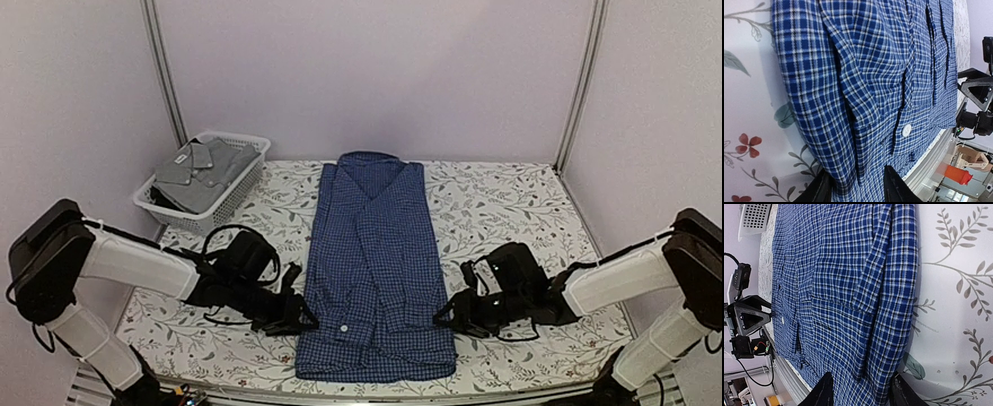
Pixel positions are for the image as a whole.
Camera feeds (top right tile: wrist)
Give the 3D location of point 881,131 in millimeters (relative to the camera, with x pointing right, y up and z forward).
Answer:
(18, -24, 101)

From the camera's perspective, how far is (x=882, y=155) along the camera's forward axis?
115 millimetres

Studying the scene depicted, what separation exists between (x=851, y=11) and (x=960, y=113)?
0.532 metres

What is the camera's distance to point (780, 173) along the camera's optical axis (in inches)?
2.78

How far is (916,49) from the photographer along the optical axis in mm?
108

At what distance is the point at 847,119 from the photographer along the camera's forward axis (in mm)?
84

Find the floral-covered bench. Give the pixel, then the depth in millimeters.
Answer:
(745, 105), 54 millimeters

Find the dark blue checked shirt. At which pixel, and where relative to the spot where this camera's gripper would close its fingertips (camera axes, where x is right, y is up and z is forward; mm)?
[863, 84], offset (3, 61, -9)

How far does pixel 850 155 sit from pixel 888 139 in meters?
0.049

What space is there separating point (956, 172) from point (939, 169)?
37.4 cm

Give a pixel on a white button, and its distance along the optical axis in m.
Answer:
[906,130], 0.126 m

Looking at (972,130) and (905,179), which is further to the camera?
(972,130)

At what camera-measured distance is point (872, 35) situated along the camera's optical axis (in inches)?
2.99

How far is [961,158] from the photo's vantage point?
1044mm

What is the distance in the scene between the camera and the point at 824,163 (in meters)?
0.076

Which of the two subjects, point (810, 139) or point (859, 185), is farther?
point (859, 185)

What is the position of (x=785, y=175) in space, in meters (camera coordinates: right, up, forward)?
(-0.045, -0.048, 0.073)

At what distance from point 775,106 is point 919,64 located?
114mm

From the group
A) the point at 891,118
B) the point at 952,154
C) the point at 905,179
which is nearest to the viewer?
the point at 891,118

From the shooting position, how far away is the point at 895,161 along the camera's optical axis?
14.5cm
